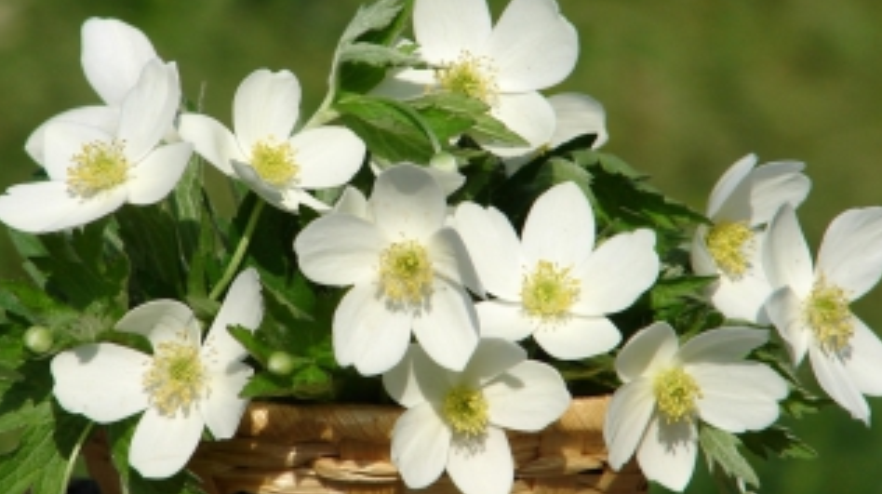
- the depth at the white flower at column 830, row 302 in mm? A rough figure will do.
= 688
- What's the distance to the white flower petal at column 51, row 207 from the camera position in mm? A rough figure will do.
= 670
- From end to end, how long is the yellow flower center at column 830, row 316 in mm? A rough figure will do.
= 20
